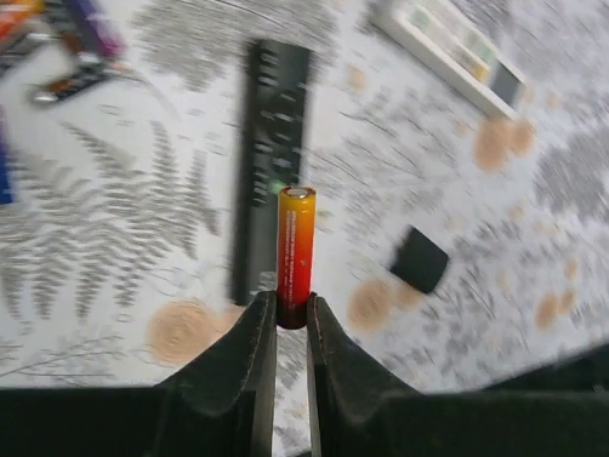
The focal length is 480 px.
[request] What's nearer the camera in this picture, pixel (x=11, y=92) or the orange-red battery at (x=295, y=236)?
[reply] orange-red battery at (x=295, y=236)
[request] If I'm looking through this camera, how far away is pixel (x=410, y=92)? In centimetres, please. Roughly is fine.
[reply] 34
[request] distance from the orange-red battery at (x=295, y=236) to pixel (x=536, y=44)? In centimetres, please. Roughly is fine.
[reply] 37
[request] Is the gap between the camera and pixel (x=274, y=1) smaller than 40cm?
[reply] yes
